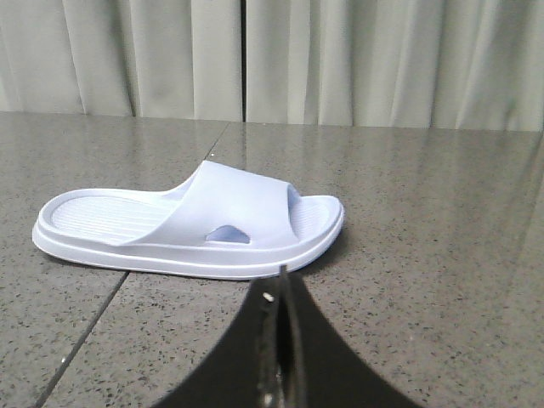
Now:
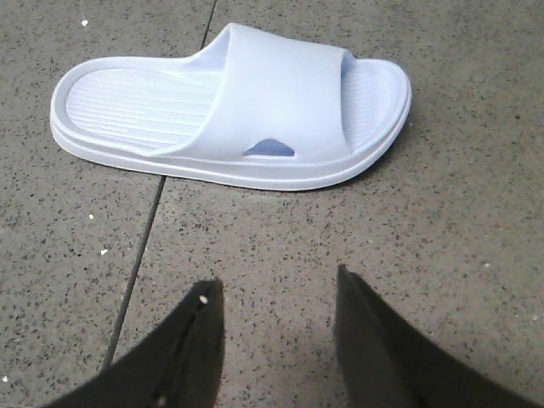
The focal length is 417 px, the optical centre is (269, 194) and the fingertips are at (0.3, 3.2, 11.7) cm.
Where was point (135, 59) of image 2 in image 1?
[119, 190]
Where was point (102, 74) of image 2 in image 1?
[89, 199]
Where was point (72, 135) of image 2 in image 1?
[52, 231]
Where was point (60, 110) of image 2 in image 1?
[47, 216]
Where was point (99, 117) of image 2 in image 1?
[79, 225]
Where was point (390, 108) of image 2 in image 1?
[328, 217]
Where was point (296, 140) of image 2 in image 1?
[251, 227]
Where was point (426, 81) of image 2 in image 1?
[358, 220]
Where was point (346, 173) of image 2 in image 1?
[296, 260]
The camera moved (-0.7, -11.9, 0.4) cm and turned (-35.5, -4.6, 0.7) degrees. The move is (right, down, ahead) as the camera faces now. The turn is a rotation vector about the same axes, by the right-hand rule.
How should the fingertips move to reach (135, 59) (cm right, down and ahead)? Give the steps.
In image 1: (119, 190)
Lens distortion: small
With the camera's turn undone = (119, 190) rotated by (35.5, 4.6, -0.7) degrees = (125, -102)
Shift in y = -102 − 59 = -161 px
Pixels from centre = -102 − 194 = -296 px
Depth = (focal length × move down − pixels from centre × move ahead) / shift = (417 × (-11.9) − (-296) × 0.4) / (-161) = (-4962.3 − (-118.4)) / (-161) = -4843.9 / (-161) = 30.1 cm
Right of the camera ≈ -9.6 cm
Down from the camera ≈ -9.6 cm
Offset = (right, down, depth) − fingertips = (-9.6, -9.6, 30.1) − (0.3, 3.2, 11.7) = (-9.9, -12.8, 18.4) cm
Between the fingers? no
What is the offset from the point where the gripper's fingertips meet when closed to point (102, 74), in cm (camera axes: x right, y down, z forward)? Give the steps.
In image 1: (89, 199)
Lens distortion: small
With the camera's turn undone = (89, 199) rotated by (35.5, 4.6, -0.7) degrees = (94, -88)
Shift in y = -88 − 74 = -162 px
Pixels from centre = -88 − 194 = -282 px
Depth = (focal length × move down − pixels from centre × move ahead) / shift = (417 × (-11.9) − (-282) × 0.4) / (-162) = (-4962.3 − (-112.8)) / (-162) = -4849.5 / (-162) = 29.9 cm
Right of the camera ≈ -11.8 cm
Down from the camera ≈ -8.5 cm
Offset = (right, down, depth) − fingertips = (-11.8, -8.5, 29.9) − (0.3, 3.2, 11.7) = (-12.1, -11.7, 18.2) cm
Between the fingers? no
